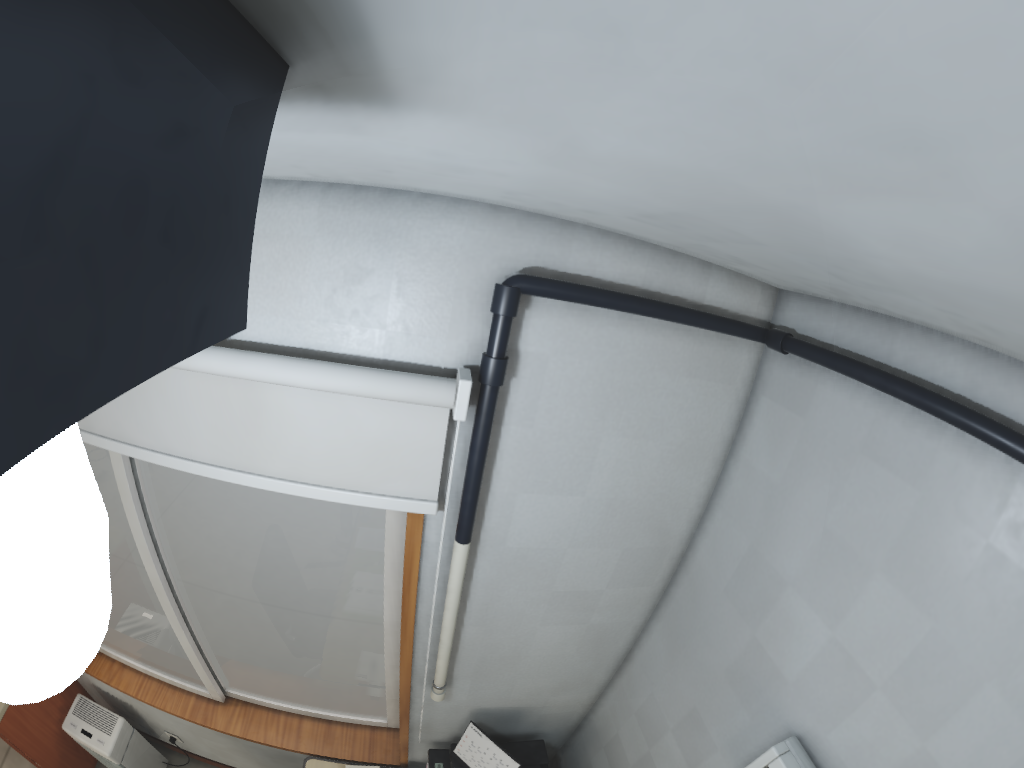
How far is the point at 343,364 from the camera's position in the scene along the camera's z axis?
0.534 meters

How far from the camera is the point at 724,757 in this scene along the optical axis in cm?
48.8

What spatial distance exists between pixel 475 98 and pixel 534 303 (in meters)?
0.441

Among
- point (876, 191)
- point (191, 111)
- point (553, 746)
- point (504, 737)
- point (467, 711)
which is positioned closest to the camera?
point (191, 111)

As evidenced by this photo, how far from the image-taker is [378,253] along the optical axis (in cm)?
54.0

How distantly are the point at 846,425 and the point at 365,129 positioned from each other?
2.287 ft

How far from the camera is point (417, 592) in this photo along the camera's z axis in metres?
0.747

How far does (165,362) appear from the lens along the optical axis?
9.7 centimetres

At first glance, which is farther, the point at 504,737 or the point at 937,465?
the point at 504,737

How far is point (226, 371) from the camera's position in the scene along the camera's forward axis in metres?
0.487

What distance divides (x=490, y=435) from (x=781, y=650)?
626mm

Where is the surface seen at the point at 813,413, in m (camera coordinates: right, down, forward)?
(0.496, 0.049, 0.550)

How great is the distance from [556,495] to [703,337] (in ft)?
1.250

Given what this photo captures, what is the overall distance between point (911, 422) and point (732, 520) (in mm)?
414

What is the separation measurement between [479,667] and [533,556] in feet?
1.350

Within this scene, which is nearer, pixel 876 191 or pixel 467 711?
pixel 876 191

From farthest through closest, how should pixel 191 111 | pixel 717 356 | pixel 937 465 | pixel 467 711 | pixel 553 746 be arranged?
pixel 553 746, pixel 467 711, pixel 717 356, pixel 937 465, pixel 191 111

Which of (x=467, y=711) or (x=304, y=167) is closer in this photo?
(x=304, y=167)

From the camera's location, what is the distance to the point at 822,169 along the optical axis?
0.407 ft

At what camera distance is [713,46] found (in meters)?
0.077

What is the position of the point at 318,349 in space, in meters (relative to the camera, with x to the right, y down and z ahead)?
(-0.290, -0.052, 0.569)

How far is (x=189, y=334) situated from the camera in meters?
0.109

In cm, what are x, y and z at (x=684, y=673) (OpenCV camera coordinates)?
(38.4, 64.4, 70.1)
